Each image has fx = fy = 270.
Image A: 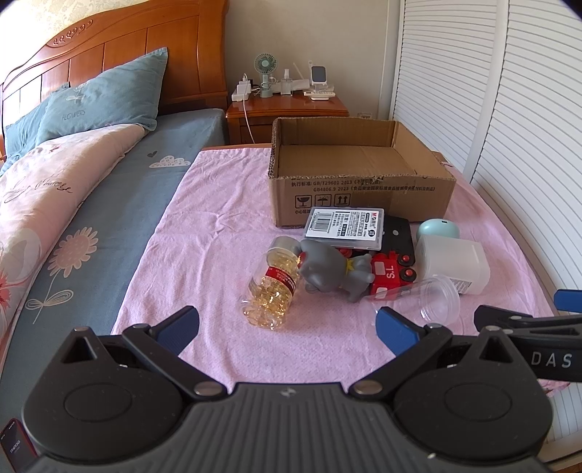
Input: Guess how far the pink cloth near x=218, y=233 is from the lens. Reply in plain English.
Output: It's 0.346 metres away.
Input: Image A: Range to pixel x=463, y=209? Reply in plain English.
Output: I'd say 0.381 metres.
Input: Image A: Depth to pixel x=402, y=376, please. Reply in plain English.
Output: Around 0.063 metres.
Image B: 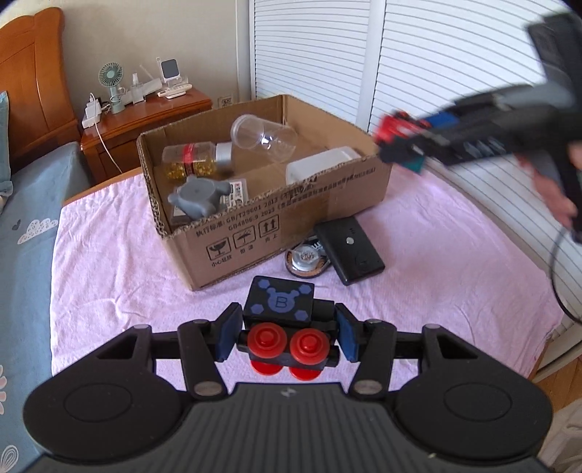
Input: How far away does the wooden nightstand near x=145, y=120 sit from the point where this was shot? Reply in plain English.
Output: Roughly 0.711 metres from the viewpoint.
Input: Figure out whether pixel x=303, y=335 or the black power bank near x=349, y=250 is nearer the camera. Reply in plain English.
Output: I'd say pixel x=303, y=335.
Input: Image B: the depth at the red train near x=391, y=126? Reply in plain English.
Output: I'd say 0.185 metres.
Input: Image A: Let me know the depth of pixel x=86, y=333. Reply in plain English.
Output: That's 0.073 metres.
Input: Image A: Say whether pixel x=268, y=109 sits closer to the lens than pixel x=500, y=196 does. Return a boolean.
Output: false
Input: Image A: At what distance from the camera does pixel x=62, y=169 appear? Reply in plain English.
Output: Pixel x=62, y=169 sits about 0.500 metres away.
